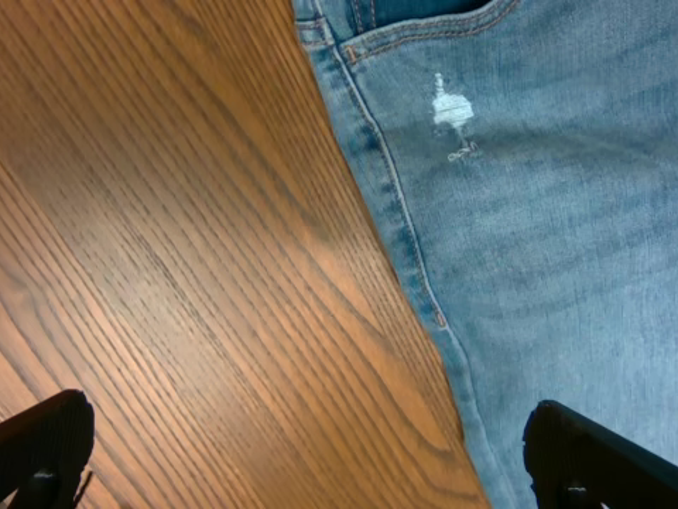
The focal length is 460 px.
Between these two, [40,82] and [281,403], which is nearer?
[40,82]

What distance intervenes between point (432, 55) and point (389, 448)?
21.8 cm

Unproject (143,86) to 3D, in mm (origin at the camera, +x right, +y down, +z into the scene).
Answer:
(-93, -80, 212)

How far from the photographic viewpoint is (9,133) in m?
0.215

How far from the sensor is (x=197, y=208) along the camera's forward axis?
0.231 metres

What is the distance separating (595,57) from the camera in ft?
0.702

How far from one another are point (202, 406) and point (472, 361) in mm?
157

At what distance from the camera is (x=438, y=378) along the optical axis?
265mm

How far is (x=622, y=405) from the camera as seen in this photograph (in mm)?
275

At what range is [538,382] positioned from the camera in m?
0.268

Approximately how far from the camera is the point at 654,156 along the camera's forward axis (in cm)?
23.2

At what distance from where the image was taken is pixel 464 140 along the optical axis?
221 millimetres

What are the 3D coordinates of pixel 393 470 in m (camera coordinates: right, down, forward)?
(0.033, 0.132, 0.282)

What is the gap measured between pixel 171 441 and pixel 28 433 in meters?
0.222

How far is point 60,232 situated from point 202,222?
0.250ft

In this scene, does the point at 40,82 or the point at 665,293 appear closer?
the point at 40,82

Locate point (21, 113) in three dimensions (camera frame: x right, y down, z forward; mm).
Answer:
(-155, -69, 213)

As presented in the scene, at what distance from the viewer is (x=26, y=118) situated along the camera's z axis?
214mm

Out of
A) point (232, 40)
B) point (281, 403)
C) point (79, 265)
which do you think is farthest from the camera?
point (281, 403)

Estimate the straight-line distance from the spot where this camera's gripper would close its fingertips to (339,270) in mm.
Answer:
151

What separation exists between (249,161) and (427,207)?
0.091m

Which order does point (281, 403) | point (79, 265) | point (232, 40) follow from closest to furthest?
1. point (232, 40)
2. point (79, 265)
3. point (281, 403)

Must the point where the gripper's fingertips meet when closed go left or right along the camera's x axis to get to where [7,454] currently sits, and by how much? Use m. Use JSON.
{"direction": "left", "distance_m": 0.044}

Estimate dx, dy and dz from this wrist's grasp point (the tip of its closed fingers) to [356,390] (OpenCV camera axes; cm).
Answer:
(1.6, 4.5, 17.0)

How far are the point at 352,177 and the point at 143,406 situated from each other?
0.589 feet

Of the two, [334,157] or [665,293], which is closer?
[334,157]

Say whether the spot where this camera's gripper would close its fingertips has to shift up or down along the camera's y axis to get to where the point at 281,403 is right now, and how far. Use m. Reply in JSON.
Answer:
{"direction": "down", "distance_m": 0.053}
